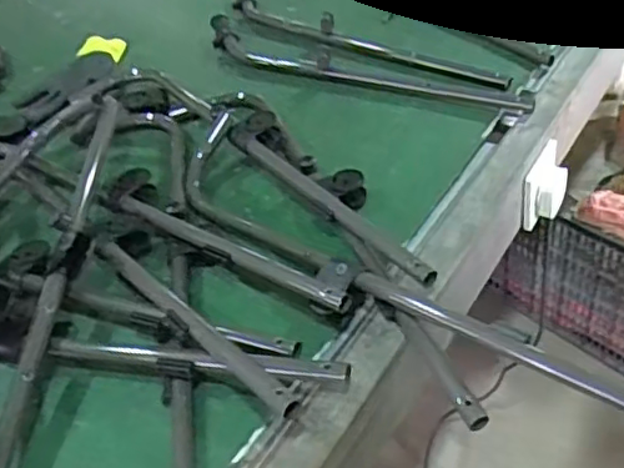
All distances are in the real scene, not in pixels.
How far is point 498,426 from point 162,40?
3.407ft

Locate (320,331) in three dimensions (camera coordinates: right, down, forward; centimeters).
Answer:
(0.9, 9.6, 68.9)

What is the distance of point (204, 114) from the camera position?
978 millimetres

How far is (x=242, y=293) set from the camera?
0.758m

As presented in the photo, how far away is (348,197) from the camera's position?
83.6cm

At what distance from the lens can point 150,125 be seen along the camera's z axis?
0.988 metres

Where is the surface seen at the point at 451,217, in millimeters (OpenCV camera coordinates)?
(156, -18, 775)

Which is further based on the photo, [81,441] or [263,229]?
[263,229]

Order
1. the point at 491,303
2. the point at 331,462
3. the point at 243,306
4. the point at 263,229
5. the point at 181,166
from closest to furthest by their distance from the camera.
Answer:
the point at 331,462
the point at 243,306
the point at 263,229
the point at 181,166
the point at 491,303

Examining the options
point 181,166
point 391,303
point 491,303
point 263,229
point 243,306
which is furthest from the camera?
point 491,303

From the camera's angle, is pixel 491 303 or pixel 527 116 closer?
pixel 527 116

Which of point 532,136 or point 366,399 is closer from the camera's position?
point 366,399

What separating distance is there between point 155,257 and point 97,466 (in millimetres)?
274

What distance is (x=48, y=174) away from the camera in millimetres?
975

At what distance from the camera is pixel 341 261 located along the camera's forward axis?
28.36 inches

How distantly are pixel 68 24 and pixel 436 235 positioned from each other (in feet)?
2.916

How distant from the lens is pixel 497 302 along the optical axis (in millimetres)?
1799

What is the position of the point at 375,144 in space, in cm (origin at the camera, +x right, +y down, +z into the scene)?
(8.4, -11.8, 92.7)

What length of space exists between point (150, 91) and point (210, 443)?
0.608 meters

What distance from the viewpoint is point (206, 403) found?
2.180ft

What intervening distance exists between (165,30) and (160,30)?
1.1 cm

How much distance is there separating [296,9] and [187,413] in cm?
84.1

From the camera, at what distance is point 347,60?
3.446 feet
